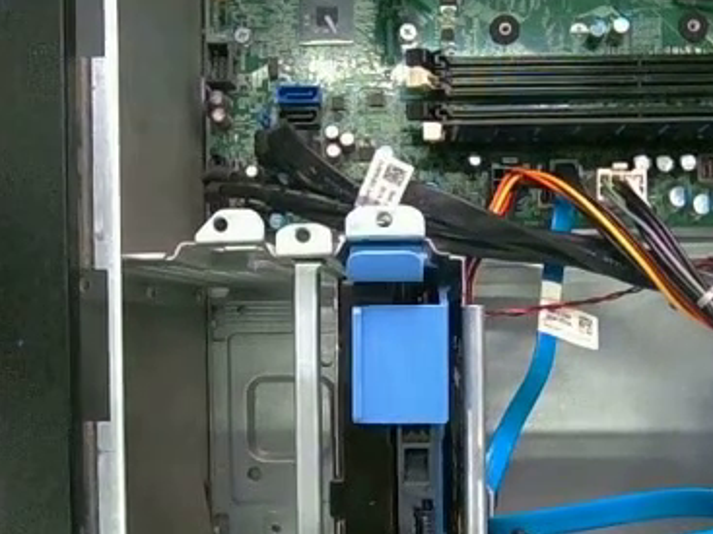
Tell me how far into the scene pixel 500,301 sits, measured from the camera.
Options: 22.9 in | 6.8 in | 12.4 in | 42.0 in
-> 12.4 in
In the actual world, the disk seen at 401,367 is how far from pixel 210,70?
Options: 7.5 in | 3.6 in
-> 7.5 in
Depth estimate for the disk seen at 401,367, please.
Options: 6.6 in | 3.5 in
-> 6.6 in
